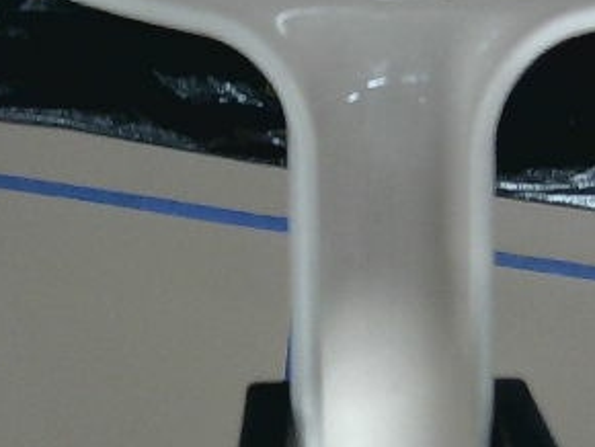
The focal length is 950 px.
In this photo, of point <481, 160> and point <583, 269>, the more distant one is point <583, 269>.
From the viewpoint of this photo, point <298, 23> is 155 millimeters away.
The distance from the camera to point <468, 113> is 152 millimeters.
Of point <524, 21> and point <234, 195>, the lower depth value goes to point <524, 21>.
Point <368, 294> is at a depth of 151 millimeters.
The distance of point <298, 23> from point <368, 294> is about 46 millimeters.
